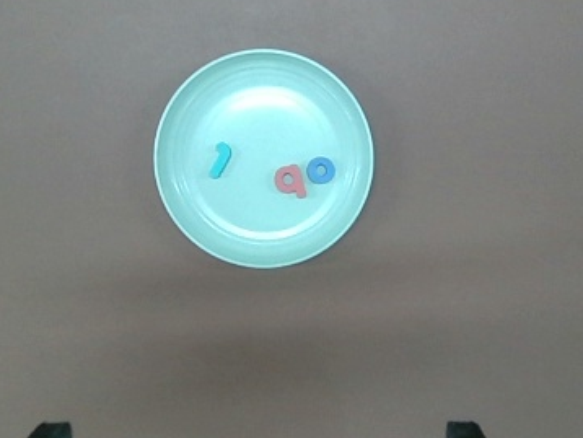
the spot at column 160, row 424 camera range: 0.635m.
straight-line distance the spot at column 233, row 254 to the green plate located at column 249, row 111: 0.133m.
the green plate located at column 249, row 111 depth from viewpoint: 0.581m.
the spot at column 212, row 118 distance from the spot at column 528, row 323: 0.366m.
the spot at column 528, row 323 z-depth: 0.622m.
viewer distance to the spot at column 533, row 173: 0.598m.
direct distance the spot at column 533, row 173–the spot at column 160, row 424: 0.440m.
